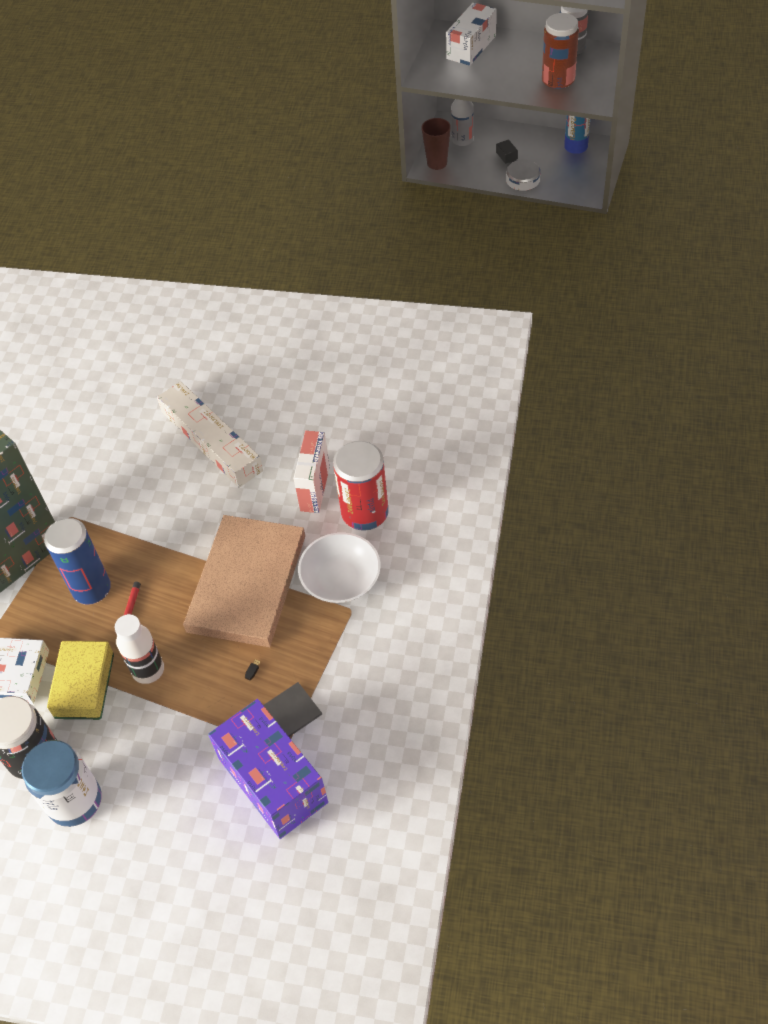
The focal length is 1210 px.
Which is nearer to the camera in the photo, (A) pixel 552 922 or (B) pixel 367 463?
(B) pixel 367 463

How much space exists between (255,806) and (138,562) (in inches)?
15.72

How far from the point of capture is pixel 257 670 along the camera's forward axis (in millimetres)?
1539

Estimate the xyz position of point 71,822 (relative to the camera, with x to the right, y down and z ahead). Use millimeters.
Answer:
(-368, 365, 1422)

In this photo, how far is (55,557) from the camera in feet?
4.985

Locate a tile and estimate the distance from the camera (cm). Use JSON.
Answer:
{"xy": [293, 709], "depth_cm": 150.1}

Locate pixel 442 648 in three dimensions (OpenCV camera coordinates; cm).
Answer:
(7.5, 17.4, 154.5)

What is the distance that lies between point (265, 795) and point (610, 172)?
1.987 m

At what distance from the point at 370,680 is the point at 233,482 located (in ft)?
1.228

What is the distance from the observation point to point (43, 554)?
1.654m

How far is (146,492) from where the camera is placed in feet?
5.633

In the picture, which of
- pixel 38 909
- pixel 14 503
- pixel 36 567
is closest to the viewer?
pixel 38 909

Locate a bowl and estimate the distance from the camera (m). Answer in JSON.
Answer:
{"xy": [339, 567], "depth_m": 1.618}

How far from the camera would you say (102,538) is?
65.91 inches

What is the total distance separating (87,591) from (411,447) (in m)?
0.495

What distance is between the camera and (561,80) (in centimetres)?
278.1

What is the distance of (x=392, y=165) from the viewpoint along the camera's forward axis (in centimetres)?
311.6

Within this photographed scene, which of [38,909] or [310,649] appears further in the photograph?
[310,649]

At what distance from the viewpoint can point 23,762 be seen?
137.2 cm
